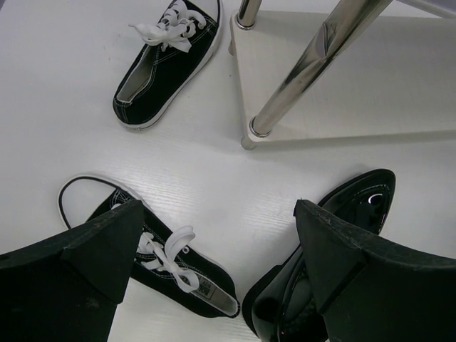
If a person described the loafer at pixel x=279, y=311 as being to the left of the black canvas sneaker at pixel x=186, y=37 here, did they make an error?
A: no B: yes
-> B: yes
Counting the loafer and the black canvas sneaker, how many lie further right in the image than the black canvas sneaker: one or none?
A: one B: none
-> A: one
